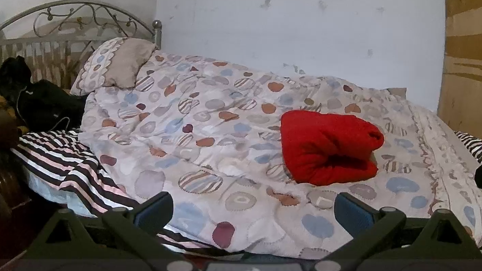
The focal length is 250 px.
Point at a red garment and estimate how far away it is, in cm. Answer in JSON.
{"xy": [329, 151], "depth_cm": 43.6}
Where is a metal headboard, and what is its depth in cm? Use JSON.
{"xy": [71, 23], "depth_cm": 111.7}
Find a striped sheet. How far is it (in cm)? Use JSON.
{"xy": [67, 166], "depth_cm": 50.9}
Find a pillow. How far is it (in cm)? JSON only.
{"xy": [118, 64], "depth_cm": 92.5}
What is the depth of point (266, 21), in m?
1.77
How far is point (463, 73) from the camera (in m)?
1.17
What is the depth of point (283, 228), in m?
0.33
